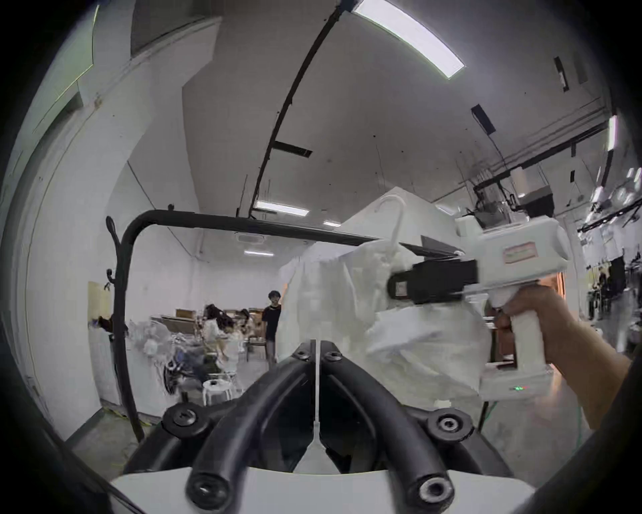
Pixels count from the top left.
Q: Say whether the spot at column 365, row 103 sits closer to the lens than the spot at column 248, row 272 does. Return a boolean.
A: True
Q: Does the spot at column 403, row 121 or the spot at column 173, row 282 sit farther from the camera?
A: The spot at column 173, row 282 sits farther back.
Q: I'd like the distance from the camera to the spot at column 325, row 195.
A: That's 6.38 m.
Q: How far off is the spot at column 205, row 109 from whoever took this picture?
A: Maybe 2.88 m.
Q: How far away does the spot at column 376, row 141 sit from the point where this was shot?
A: Roughly 4.08 m.
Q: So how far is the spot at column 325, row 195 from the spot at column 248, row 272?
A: Around 4.01 m, point to point.
